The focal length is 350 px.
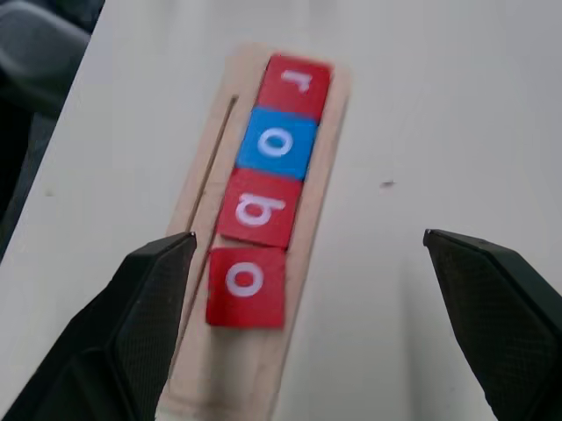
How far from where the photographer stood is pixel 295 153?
16.3 centimetres

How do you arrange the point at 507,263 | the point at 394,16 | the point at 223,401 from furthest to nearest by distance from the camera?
the point at 394,16 → the point at 223,401 → the point at 507,263

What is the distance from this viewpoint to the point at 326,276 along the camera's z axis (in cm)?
15.3

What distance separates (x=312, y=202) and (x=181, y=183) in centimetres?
6.4

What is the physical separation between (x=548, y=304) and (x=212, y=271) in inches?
4.33

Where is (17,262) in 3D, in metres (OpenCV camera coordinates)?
(-0.122, 0.025, 0.161)

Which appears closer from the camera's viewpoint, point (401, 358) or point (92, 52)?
point (401, 358)

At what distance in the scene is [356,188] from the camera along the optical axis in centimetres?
16.6

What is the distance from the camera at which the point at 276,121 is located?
0.547ft

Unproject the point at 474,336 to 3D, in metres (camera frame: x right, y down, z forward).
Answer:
(0.046, 0.029, 0.080)

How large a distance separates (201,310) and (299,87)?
11.7 cm

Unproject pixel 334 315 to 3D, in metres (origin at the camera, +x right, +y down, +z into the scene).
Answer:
(0.025, 0.045, 0.148)

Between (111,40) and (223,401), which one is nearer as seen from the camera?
(223,401)

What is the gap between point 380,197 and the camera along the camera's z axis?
0.539ft

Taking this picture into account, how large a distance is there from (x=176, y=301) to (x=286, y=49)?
154mm

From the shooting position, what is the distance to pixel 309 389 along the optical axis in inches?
5.48

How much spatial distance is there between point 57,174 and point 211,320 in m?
0.112

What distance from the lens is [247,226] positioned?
0.491ft

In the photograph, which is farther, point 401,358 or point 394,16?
point 394,16

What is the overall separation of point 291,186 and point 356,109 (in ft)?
0.188

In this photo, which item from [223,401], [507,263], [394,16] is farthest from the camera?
[394,16]

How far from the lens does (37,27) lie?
1.146 feet

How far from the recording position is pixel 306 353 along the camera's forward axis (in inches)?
5.63
